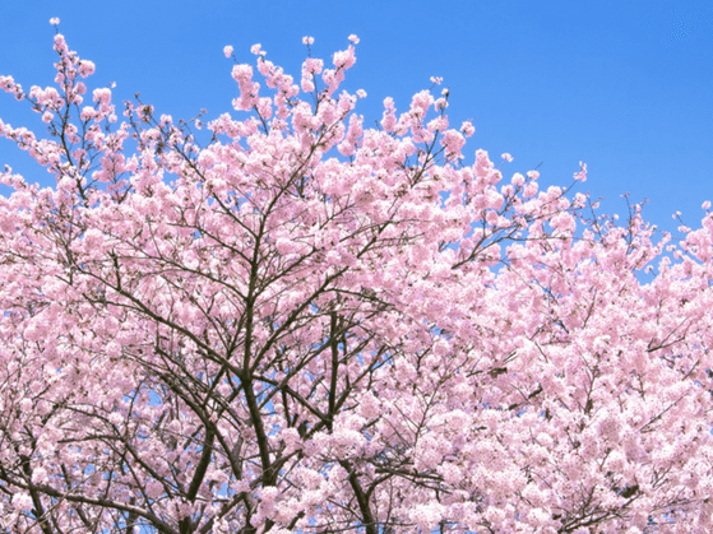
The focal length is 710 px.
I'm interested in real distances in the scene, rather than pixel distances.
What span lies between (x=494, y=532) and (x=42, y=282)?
549 centimetres

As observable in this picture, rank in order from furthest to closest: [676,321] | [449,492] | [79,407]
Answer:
1. [676,321]
2. [79,407]
3. [449,492]

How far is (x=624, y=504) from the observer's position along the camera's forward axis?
671 cm

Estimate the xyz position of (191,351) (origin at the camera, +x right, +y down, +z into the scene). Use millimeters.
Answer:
(-2146, 1098, 9123)

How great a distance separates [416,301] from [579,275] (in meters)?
5.10

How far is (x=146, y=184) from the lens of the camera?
8.73 m

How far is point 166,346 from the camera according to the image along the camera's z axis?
867 cm

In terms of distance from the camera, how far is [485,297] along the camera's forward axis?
9148 millimetres

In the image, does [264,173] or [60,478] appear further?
[60,478]

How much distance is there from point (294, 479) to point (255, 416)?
1713mm

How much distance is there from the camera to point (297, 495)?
902 centimetres

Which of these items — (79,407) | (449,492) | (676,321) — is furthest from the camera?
(676,321)

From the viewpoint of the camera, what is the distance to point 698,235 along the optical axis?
14.0 meters

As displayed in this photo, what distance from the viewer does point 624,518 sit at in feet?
21.8

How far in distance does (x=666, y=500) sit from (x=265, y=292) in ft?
14.9

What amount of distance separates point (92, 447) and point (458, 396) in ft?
15.5

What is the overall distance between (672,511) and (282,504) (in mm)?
3941

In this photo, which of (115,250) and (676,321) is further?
(676,321)

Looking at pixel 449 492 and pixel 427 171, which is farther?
pixel 427 171

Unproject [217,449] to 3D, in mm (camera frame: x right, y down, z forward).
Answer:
(-1589, 2084, 8013)

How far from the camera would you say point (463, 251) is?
9880 millimetres

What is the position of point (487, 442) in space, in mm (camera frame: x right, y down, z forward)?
(1184, 1596, 6541)

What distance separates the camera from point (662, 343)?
400 inches
